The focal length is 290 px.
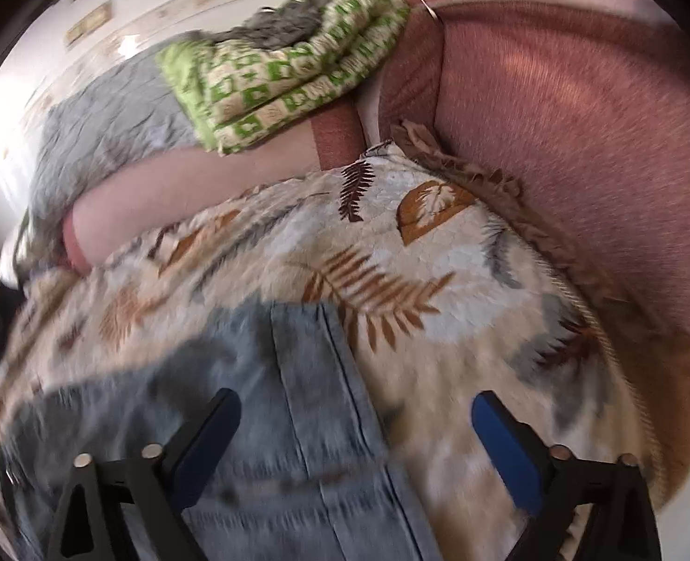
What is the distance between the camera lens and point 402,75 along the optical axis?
46.3 cm

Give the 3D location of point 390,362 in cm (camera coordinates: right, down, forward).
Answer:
(3.9, 7.0, 23.4)

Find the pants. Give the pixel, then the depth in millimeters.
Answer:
[265,399], 203 millimeters

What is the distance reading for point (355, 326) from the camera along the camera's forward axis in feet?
0.877

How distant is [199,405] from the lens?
0.661 feet

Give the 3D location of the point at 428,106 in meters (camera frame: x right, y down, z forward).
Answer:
(0.175, -0.381, 0.518)

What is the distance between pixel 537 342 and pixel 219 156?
1.918ft

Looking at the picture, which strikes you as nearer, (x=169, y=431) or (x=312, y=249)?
(x=169, y=431)

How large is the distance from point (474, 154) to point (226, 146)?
1.447 feet

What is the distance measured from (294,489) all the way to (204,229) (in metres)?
0.440

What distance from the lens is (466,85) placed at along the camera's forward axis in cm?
40.5

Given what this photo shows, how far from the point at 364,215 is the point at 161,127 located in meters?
0.433

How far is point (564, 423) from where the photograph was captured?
15.5 cm

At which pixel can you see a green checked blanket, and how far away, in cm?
(274, 68), 35.5 cm

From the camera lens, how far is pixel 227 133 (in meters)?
0.414

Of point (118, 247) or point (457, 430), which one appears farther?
point (118, 247)

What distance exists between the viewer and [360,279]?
0.310 metres

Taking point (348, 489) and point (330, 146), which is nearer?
point (348, 489)

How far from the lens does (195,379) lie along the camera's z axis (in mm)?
217
